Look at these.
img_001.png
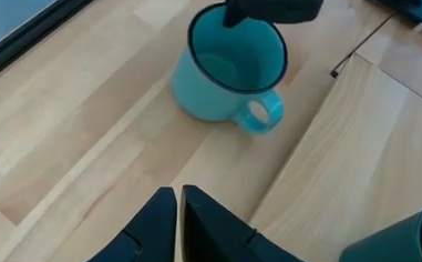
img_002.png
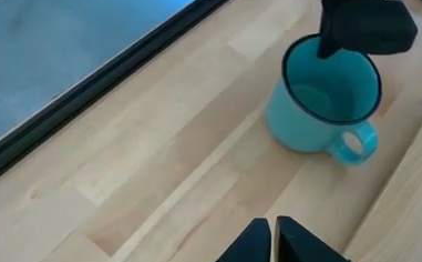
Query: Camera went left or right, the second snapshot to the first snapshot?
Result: Right.
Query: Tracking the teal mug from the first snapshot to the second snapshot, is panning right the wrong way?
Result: No.
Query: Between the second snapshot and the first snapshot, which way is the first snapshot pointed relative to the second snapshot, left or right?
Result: Right.
